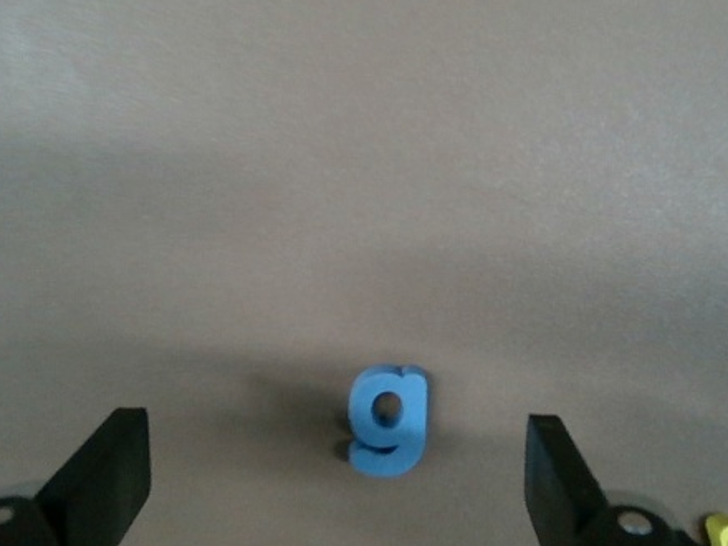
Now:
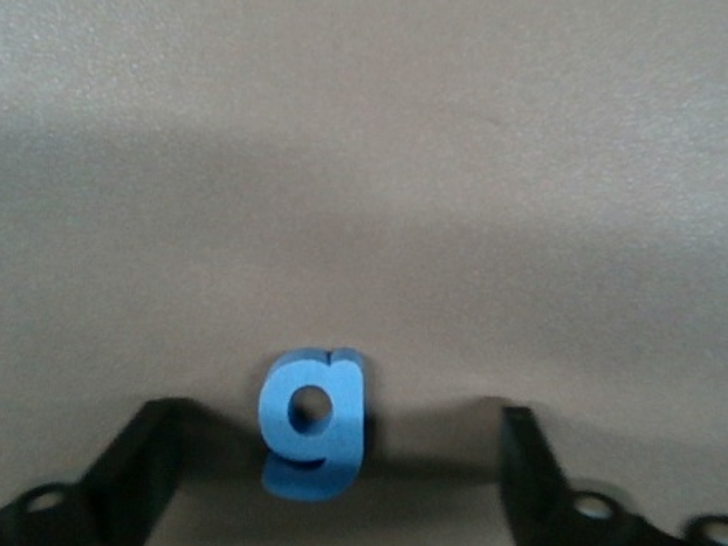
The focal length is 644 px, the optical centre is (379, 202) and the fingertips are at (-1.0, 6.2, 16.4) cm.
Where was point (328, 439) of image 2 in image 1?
[400, 431]
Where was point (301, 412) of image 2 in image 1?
[381, 411]
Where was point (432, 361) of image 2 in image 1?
[476, 376]
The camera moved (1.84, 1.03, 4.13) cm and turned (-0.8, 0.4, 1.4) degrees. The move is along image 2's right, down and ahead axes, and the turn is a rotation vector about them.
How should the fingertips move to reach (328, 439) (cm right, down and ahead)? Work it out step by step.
Match in image 1: (400, 431)
Lens distortion: small
With the camera's turn undone = (400, 431) rotated by (0.8, -0.4, -1.4) degrees = (401, 420)
Parallax in x = 401 - 328 = 73 px
Pixels from centre = 401 - 379 = 22 px
Depth = (focal length * move right - pixels from centre * move ahead) / parallax = (644 * 1.84 - 22 * 4.13) / 73 = (1184.96 - 90.86) / 73 = 1094.1 / 73 = 15.0 cm
Right of the camera = (x - centre x) * depth / focal length = (328 - 379) * 15.0 / 644 = -1.2 cm
Down from the camera = (y - centre y) * depth / focal length = (439 - 202) * 15.0 / 644 = 5.5 cm
Offset = (right, down, depth) - fingertips = (-1.2, 5.5, 15.0) - (-1.0, 6.2, 16.4) = (-0.2, -0.7, -1.4) cm
Would closing now pinch that exact spot? yes
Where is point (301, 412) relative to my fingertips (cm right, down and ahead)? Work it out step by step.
Match in image 1: (381, 411)
Lens distortion: small
With the camera's turn undone = (381, 411) rotated by (0.8, -0.4, -1.4) degrees = (381, 401)
Parallax in x = 381 - 301 = 80 px
Pixels from centre = 381 - 379 = 2 px
Depth = (focal length * move right - pixels from centre * move ahead) / parallax = (644 * 1.84 - 2 * 4.13) / 80 = (1184.96 - 8.26) / 80 = 1176.7 / 80 = 14.7 cm
Right of the camera = (x - centre x) * depth / focal length = (301 - 379) * 14.7 / 644 = -1.8 cm
Down from the camera = (y - centre y) * depth / focal length = (412 - 202) * 14.7 / 644 = 4.8 cm
Offset = (right, down, depth) - fingertips = (-1.8, 4.8, 14.7) - (-1.0, 6.2, 16.4) = (-0.8, -1.4, -1.7) cm
Would closing now pinch that exact spot? maybe
